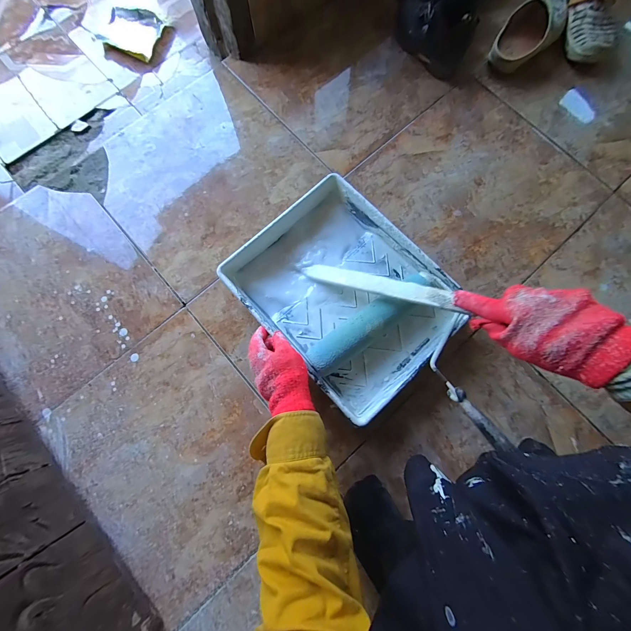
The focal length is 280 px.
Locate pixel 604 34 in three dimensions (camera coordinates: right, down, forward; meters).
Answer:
(0.621, -0.604, 0.610)

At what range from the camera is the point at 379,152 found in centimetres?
60.9

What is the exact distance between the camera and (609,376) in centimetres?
25.7

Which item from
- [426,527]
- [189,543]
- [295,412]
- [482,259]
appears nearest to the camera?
[426,527]

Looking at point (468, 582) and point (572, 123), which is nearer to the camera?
point (468, 582)

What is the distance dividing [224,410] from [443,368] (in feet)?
1.323

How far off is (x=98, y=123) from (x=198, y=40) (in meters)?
0.321

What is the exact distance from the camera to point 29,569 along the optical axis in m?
0.345

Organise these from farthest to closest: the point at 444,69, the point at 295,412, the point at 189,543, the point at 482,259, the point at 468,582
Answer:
1. the point at 444,69
2. the point at 482,259
3. the point at 189,543
4. the point at 295,412
5. the point at 468,582

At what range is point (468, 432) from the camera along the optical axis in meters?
0.493

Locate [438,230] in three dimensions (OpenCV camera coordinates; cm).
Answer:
(24.8, -17.1, 57.2)

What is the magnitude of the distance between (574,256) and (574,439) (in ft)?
1.138

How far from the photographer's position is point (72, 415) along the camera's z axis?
49.8cm

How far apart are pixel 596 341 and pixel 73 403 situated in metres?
0.739

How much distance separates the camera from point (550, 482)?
196mm

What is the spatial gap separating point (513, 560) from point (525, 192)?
0.670 meters

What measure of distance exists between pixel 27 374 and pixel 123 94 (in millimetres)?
651

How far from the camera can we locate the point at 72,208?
0.577m

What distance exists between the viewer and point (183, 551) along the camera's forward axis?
0.456 metres

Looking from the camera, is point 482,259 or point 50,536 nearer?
point 50,536

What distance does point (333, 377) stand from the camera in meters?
0.475

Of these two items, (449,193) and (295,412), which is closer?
(295,412)

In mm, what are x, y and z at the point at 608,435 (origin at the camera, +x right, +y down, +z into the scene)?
(513, 210, 497)
